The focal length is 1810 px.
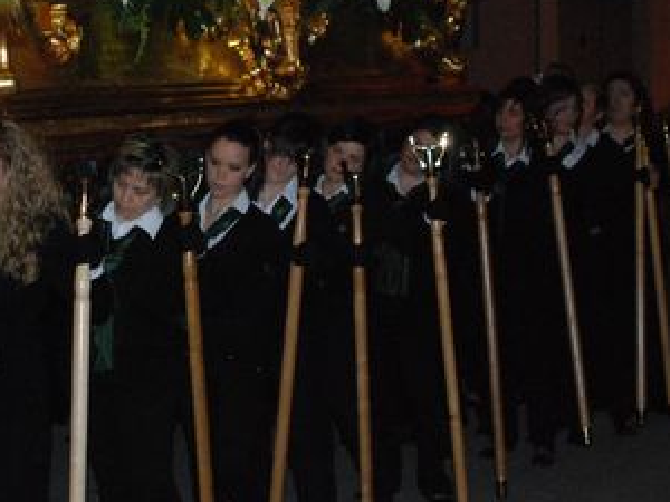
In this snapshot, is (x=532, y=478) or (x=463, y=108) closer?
(x=532, y=478)

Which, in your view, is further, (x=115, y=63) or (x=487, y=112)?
(x=487, y=112)

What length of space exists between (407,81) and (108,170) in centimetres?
280

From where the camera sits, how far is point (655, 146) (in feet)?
30.2

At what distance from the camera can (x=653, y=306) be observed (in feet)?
28.8

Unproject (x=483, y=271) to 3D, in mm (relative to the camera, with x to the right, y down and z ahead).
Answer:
(567, 76, 7003)

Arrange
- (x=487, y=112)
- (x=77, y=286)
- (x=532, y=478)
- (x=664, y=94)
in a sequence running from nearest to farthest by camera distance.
(x=77, y=286)
(x=532, y=478)
(x=487, y=112)
(x=664, y=94)

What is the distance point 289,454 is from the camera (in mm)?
6236

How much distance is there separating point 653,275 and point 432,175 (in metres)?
2.80

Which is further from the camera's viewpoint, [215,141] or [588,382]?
[588,382]

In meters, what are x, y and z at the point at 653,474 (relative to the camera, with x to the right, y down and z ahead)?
(1.31, 0.92, 7.61)

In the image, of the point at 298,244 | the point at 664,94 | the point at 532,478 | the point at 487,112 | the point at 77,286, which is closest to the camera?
the point at 77,286

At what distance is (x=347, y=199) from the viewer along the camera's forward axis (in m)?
6.59

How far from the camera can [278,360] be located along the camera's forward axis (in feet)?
20.3

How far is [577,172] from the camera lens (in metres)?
8.32

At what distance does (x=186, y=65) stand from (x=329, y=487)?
1829 mm

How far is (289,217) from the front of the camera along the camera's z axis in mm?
6235

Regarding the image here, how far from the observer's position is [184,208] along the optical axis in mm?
5375

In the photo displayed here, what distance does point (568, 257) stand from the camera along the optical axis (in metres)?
7.93

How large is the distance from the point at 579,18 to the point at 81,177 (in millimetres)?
16109

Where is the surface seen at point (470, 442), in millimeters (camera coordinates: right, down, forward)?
(613, 874, 8347)

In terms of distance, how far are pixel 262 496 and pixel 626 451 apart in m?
2.56

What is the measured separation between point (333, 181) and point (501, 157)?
1461 mm
